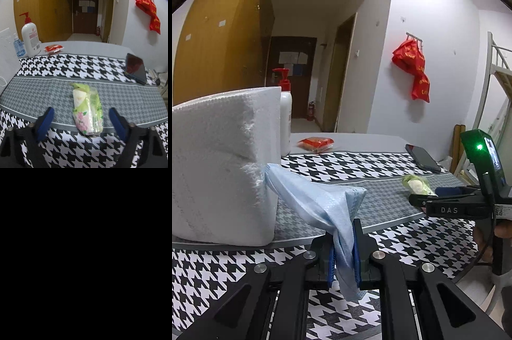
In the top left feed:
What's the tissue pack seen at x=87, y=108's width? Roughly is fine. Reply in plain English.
That'd be about 5 centimetres.
